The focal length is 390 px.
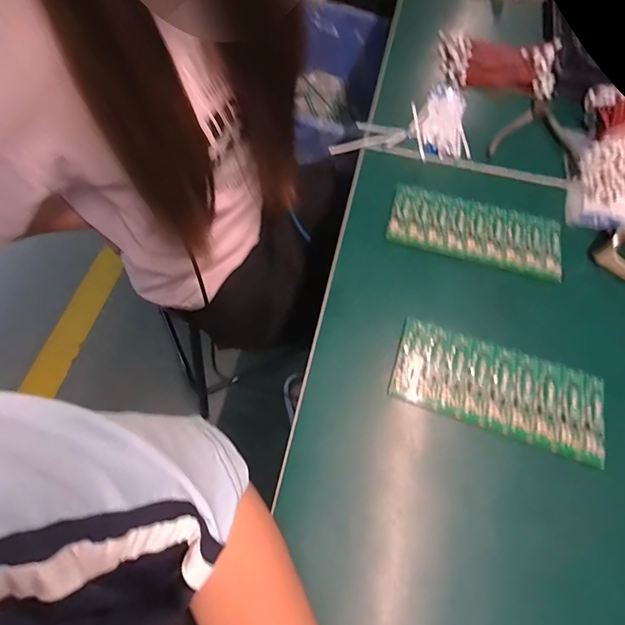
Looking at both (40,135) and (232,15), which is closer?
(232,15)

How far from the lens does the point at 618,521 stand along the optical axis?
36.5cm

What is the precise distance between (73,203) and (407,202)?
396 millimetres

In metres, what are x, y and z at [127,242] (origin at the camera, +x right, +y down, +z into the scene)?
(-0.249, -0.094, 0.526)

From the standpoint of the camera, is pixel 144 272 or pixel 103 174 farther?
pixel 144 272

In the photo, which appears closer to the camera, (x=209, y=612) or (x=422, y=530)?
(x=209, y=612)

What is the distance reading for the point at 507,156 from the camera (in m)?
0.54

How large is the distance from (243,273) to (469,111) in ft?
1.32

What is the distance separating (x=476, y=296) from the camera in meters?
0.47

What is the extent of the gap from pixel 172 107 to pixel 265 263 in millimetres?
256

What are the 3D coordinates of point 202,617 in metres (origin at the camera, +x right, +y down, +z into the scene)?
(-0.074, 0.205, 0.263)

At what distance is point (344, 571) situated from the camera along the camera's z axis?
0.64m

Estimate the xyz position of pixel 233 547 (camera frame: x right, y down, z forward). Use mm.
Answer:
(-59, 175, 293)

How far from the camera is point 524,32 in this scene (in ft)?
2.25

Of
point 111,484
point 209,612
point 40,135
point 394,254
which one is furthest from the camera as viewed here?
point 394,254

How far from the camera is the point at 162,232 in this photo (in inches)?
20.07

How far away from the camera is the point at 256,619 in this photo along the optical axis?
0.880ft

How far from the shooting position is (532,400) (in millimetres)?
367

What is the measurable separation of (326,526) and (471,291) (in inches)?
18.99

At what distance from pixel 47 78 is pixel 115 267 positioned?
89.7cm

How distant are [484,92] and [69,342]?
1.15 metres

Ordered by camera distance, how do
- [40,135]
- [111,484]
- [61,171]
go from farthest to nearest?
[61,171], [40,135], [111,484]

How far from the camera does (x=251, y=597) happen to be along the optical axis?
10.84 inches
